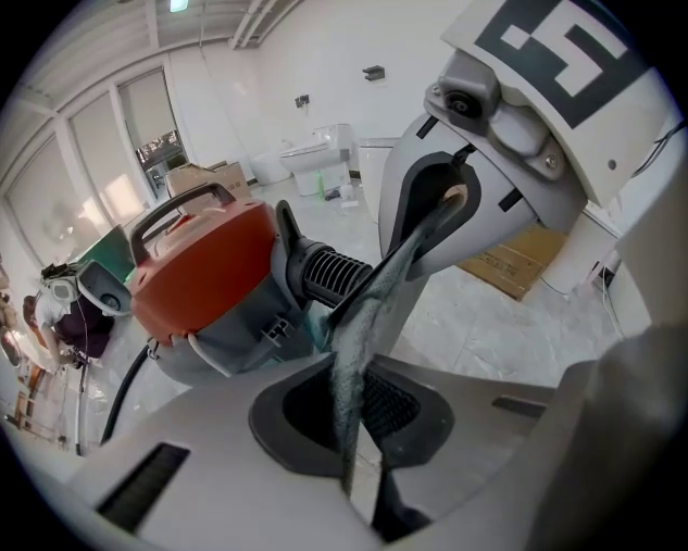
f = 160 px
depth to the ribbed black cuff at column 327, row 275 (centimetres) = 13
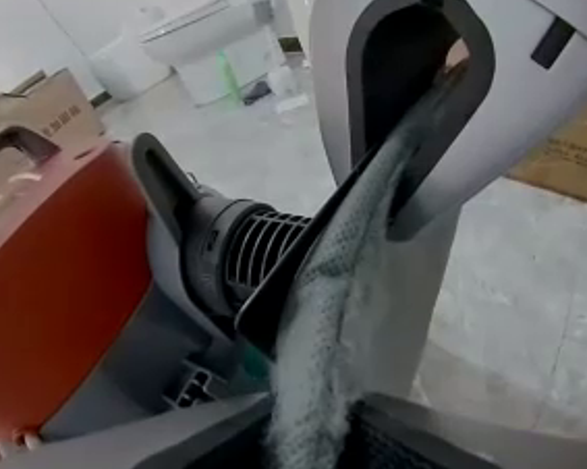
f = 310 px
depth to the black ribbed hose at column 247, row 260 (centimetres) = 13
